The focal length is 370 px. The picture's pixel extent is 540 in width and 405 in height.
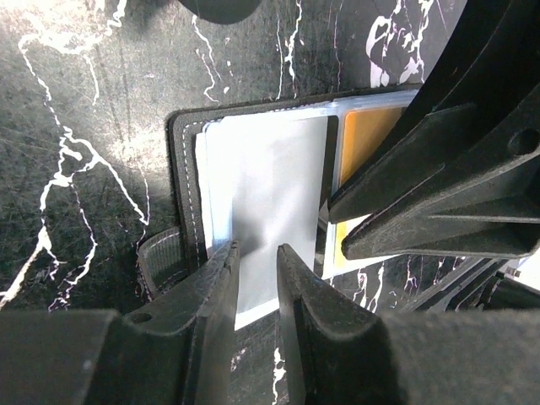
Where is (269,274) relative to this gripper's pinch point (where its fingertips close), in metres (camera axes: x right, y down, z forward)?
(0.006, 0.014, 0.021)

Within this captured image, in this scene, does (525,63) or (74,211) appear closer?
(74,211)

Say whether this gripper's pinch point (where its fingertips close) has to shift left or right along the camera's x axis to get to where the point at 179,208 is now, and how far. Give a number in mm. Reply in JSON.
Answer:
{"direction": "left", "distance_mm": 27}

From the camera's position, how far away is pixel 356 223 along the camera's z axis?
7.57 inches

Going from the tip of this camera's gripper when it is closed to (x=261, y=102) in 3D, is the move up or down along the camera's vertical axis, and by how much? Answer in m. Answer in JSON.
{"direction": "up", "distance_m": 0.058}

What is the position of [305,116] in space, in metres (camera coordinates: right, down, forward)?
(0.015, -0.036, 0.154)

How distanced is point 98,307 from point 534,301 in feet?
1.519

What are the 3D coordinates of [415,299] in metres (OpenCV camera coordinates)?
(0.128, 0.085, 0.321)

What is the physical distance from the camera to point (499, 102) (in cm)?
15.3

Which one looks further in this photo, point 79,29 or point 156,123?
point 156,123

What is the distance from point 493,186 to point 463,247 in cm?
3.4

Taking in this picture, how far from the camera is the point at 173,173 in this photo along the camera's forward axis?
129 mm

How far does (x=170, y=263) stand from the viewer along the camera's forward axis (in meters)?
0.137

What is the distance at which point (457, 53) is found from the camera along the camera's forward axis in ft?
0.485

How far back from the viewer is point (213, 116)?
5.14 inches

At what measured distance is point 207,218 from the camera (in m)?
0.139

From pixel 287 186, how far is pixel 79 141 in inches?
3.31

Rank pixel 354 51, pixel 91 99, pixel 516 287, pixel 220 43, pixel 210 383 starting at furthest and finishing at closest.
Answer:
pixel 516 287 > pixel 354 51 > pixel 220 43 > pixel 91 99 > pixel 210 383

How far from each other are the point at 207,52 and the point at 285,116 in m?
0.040

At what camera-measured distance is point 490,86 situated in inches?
5.86

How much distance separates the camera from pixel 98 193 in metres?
0.114

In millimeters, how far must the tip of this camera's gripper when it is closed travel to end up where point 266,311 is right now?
47

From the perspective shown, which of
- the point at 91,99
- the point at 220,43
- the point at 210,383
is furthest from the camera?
the point at 220,43

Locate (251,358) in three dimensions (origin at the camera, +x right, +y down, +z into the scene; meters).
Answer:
(-0.010, 0.082, 0.192)

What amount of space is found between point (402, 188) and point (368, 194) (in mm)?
17

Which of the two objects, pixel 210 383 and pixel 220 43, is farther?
pixel 220 43
